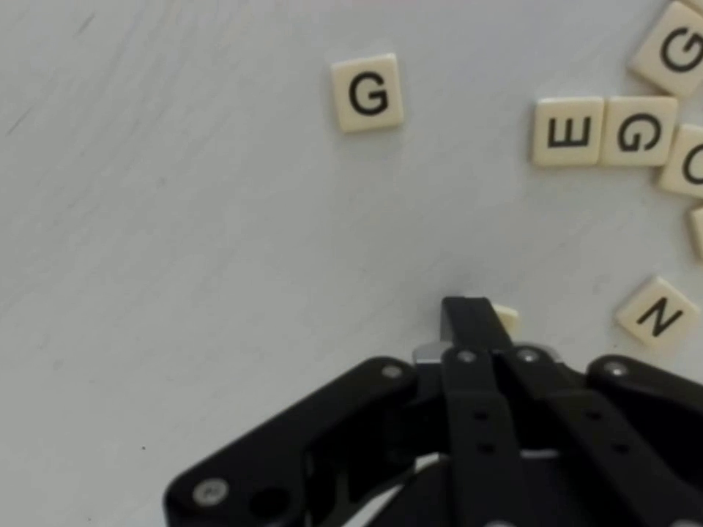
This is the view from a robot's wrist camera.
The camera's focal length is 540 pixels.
Relative to the camera, pixel 365,172 sits at a depth of 161 millimeters.
Looking at pixel 482,211 and pixel 143,379, the one further back is pixel 143,379.
The camera sees pixel 127,26 at a depth of 153 millimeters.
The z-distance from the camera to pixel 310,335 is 181 millimeters.
The distance from the camera to pixel 657,295 is 162 millimeters.
